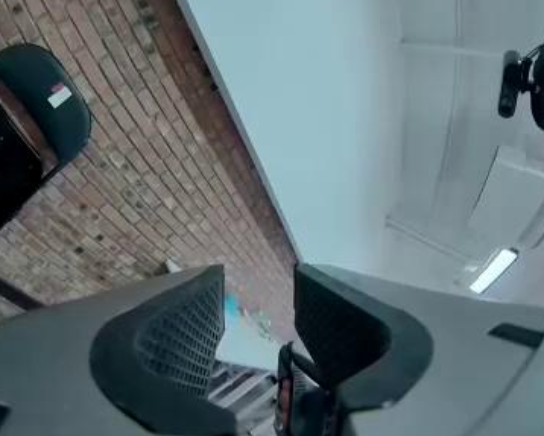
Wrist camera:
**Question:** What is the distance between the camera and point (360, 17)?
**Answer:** About 1.01 m.

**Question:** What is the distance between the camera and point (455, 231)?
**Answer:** About 2.59 m.

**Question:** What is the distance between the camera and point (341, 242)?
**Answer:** About 2.25 m.

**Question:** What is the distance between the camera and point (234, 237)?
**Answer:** About 1.45 m.

